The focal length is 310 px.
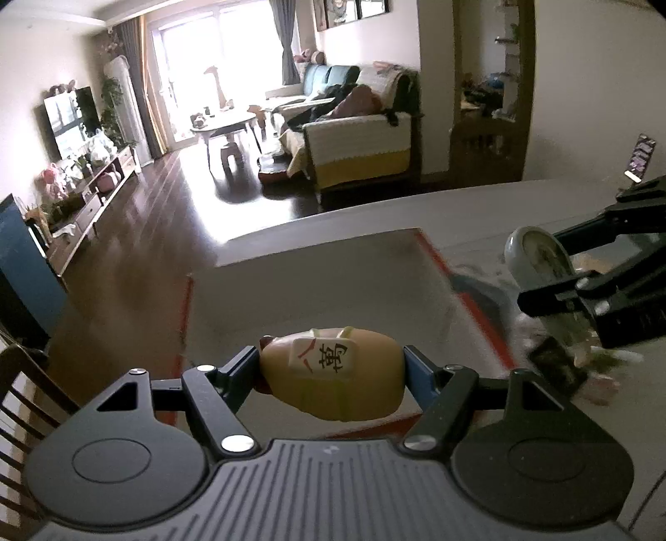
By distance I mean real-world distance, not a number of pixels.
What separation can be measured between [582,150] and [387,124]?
1.21m

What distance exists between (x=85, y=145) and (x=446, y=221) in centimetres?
358.5

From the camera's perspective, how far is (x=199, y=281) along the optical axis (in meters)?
0.34

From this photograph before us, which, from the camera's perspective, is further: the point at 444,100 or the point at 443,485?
the point at 444,100

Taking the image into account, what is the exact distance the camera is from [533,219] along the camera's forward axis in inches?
22.23

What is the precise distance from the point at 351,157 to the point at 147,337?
1581 mm

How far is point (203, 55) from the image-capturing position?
3219mm

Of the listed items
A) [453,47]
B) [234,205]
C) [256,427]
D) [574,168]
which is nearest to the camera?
[256,427]

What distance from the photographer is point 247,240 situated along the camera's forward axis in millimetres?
558

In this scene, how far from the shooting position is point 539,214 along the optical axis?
0.58 meters

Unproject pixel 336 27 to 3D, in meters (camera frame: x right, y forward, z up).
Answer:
(0.008, 2.722, 2.834)

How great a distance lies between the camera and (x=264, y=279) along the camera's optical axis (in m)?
0.36

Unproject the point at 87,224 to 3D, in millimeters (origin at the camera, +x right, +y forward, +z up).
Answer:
(-2209, 2057, 434)

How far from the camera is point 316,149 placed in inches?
70.51

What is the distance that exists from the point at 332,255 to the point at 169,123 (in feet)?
15.49

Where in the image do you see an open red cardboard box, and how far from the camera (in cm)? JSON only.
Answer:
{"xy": [478, 312], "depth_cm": 25.4}

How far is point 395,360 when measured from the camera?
11.5 centimetres

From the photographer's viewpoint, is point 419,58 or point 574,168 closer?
point 574,168
